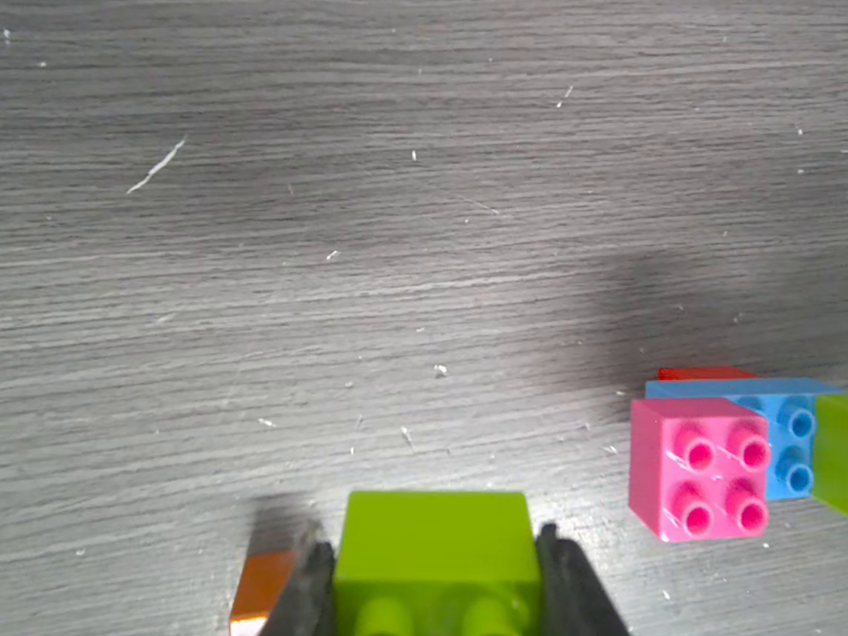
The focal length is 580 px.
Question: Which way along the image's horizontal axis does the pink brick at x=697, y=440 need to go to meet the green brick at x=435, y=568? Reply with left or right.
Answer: left

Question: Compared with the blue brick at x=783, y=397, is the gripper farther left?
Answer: yes

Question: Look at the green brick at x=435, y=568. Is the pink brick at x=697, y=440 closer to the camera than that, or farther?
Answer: farther

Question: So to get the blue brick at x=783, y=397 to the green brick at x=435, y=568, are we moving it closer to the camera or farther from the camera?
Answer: closer

